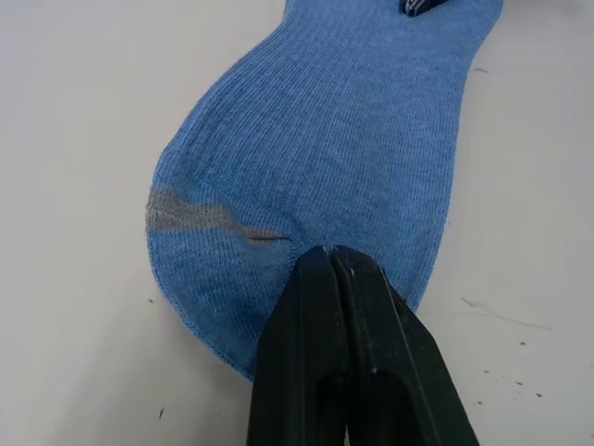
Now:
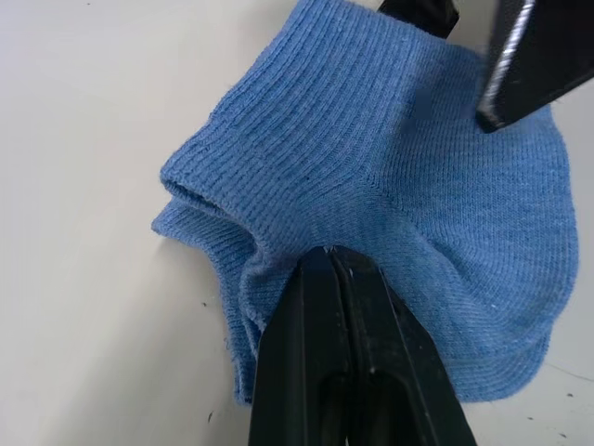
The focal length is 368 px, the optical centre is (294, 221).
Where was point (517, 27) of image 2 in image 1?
out of view
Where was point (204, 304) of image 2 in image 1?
[150, 300]
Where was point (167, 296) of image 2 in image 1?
[111, 302]
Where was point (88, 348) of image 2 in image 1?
[28, 366]
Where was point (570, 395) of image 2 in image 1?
[524, 346]
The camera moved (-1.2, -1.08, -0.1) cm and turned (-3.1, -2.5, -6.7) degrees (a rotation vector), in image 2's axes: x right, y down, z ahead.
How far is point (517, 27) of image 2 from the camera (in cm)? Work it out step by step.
Same point in image 1: out of view, so can't triangulate
Depth ~ 6.4 cm
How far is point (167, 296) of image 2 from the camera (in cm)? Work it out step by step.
Same point in image 1: (111, 302)
Lens distortion: small
With the camera's turn undone = (111, 302) rotated by (3.1, 2.5, 6.7) degrees = (125, 260)
Disparity in x = 125 - 167 = -42 px
Pixels from centre = 125 - 294 = -169 px
Depth = (focal length * move right - pixels from centre * move ahead) / disparity = (368 * (-1.2) - (-169) * (-0.1)) / (-42) = (-441.6 - 16.9) / (-42) = -458.5 / (-42) = 10.9 cm
